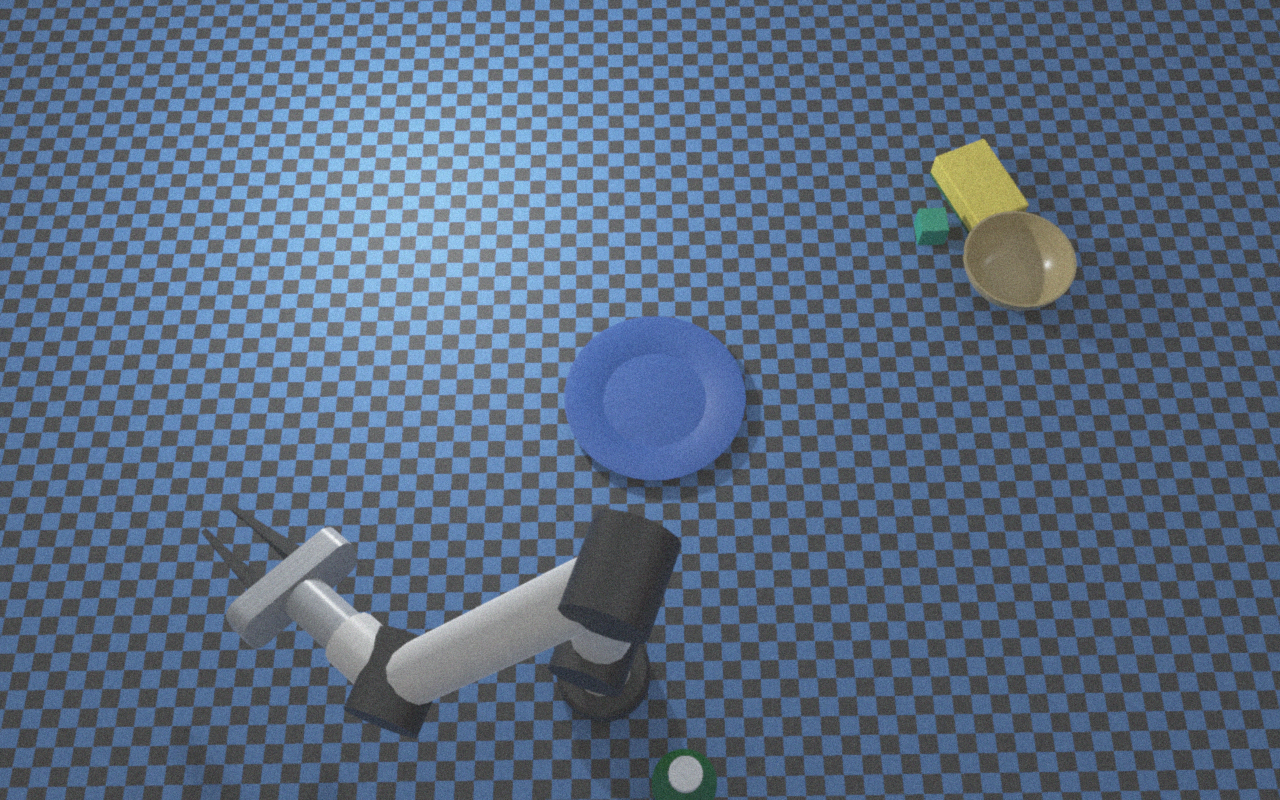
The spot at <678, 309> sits 1.52 m from the camera.
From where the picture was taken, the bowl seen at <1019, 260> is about 1.53 m away.
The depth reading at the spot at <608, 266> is 1.54 m.
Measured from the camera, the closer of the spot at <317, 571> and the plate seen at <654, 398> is the spot at <317, 571>.
